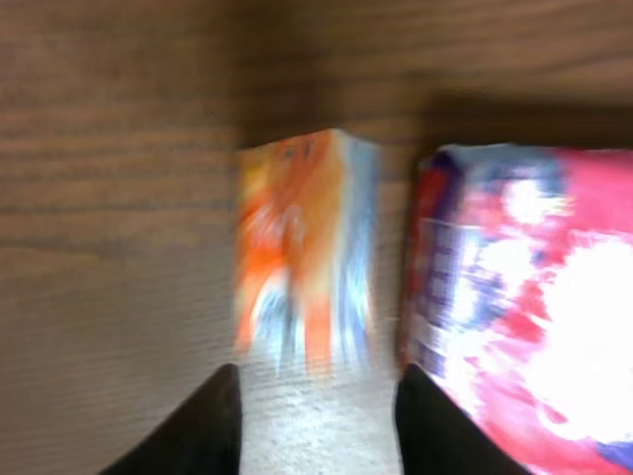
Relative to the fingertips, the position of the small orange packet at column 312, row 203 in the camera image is higher.
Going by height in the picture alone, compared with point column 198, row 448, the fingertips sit higher.
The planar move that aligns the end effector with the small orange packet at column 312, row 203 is 1 mm to the left and 7 mm up.
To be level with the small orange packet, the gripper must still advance 90 mm.
